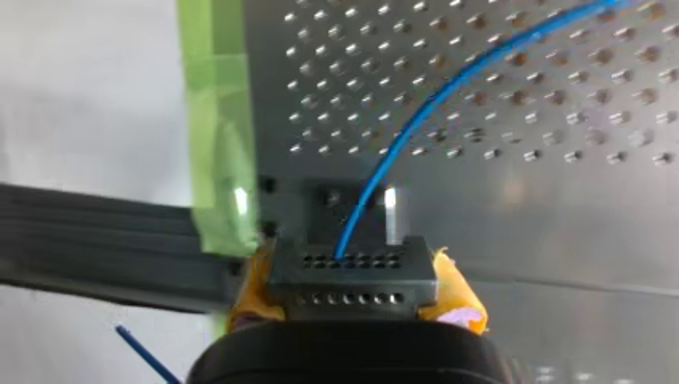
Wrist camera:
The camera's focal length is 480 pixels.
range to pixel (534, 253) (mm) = 266
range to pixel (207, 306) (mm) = 359
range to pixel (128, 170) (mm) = 355
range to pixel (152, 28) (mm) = 332
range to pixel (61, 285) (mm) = 414
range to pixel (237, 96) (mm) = 317
